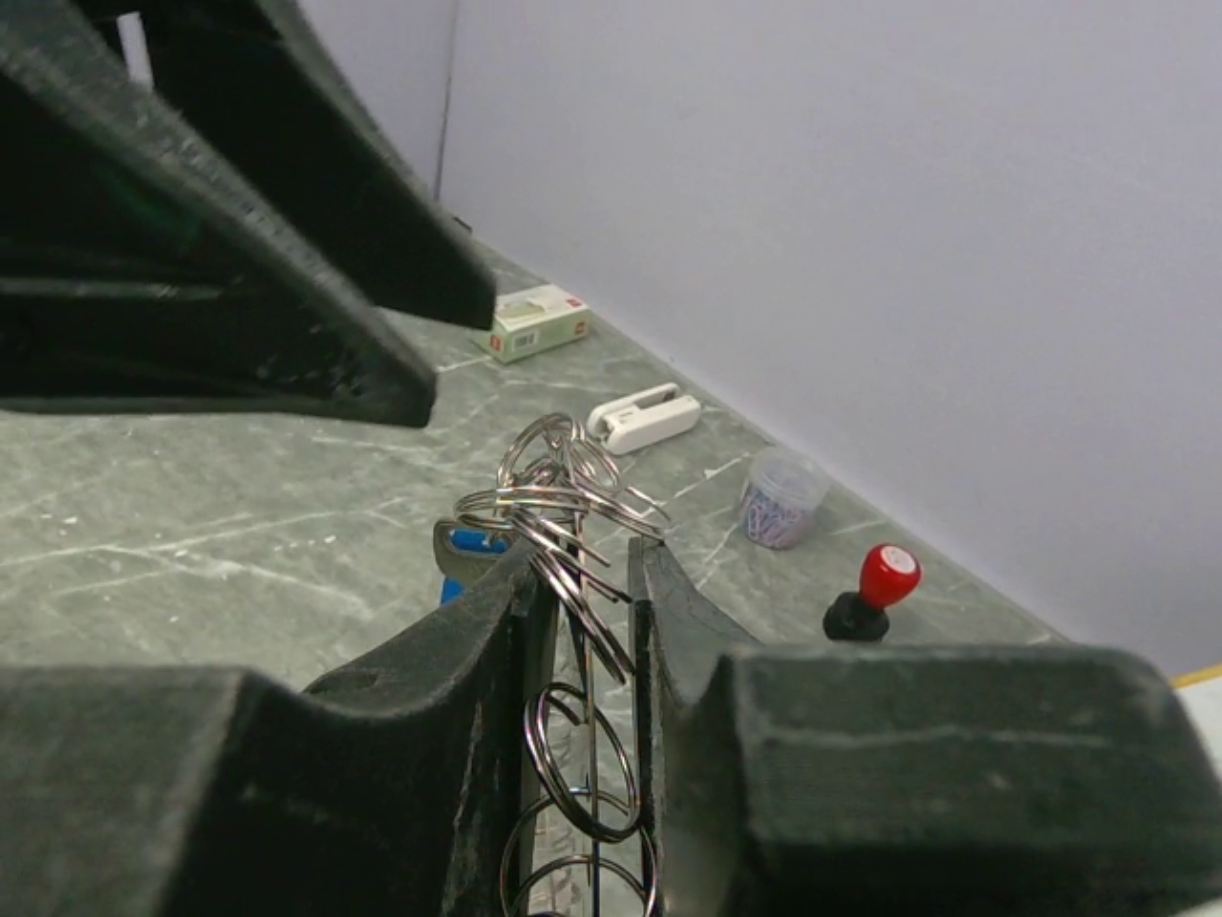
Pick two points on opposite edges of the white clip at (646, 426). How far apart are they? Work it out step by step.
Real size ≈ 4.6 cm
Edge pixels: (635, 393), (652, 444)
Size in the image = √((652 - 635)² + (444 - 393)²) = 54 px
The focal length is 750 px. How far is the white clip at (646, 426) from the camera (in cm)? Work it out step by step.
Depth = focal length · real size / size in the image = 750 · 4.6 / 54 = 63.9 cm
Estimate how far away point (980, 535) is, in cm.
62.6
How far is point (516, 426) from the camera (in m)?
0.615
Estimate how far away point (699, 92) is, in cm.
65.6
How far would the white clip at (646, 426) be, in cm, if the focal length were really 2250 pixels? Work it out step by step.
Depth = focal length · real size / size in the image = 2250 · 4.6 / 54 = 191.7 cm
